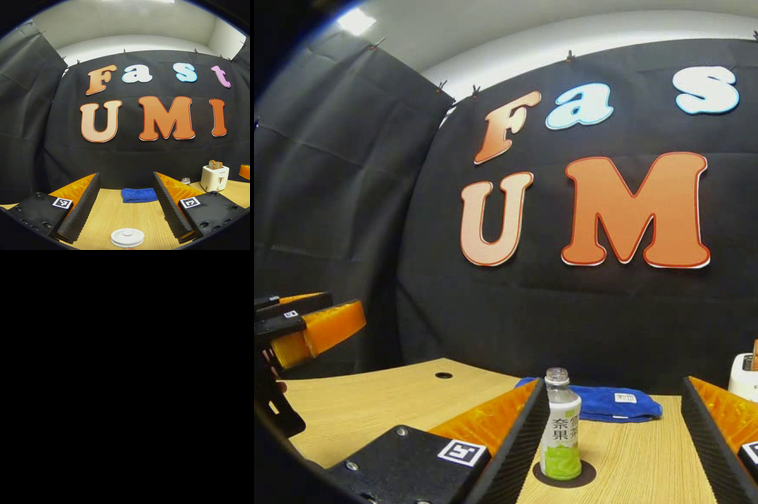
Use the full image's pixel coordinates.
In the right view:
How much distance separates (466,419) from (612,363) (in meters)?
0.533

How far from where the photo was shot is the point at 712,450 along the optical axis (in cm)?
5.2

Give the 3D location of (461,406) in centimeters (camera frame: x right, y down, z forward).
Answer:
(-13.6, 37.7, 52.3)

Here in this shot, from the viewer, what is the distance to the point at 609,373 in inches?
20.76

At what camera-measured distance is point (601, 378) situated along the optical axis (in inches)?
21.19

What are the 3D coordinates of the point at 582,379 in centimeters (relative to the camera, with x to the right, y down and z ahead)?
(15.8, 34.3, 56.6)

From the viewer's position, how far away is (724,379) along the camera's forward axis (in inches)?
14.34

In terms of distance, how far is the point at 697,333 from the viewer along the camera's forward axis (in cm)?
41.7

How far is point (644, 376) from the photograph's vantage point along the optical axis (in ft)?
1.568

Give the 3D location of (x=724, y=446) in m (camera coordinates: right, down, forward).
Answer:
(0.062, 0.076, 0.046)

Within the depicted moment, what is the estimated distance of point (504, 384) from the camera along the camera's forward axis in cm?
66.3

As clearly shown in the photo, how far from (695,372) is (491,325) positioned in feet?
1.798

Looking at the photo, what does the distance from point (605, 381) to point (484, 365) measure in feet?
1.239

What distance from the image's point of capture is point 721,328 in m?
0.384

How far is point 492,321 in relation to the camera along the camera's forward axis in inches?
30.01
